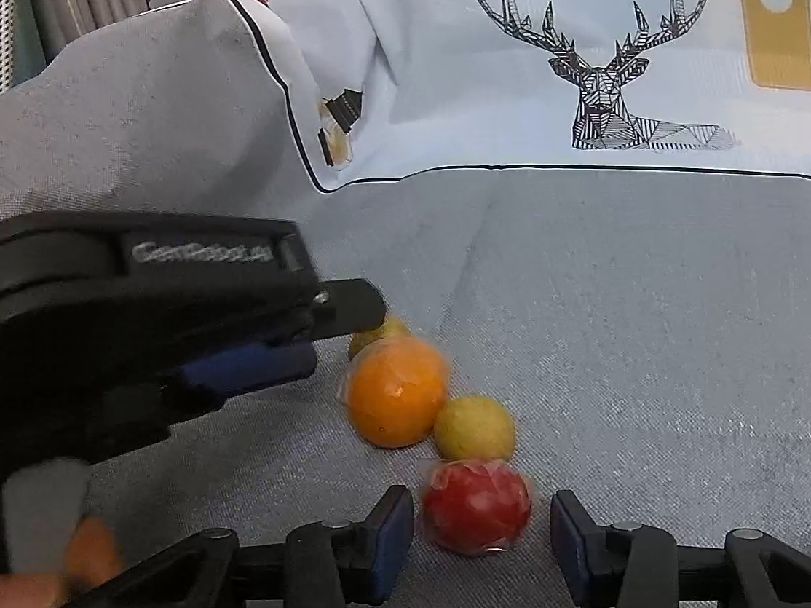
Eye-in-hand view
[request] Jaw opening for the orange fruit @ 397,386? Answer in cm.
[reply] 3.5 centimeters
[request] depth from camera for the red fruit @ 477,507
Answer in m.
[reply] 0.155 meters
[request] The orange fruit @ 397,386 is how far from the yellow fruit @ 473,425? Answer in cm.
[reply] 3.1 centimeters
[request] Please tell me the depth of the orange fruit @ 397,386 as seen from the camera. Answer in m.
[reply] 0.189 meters
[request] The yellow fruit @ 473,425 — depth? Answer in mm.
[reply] 180 millimeters
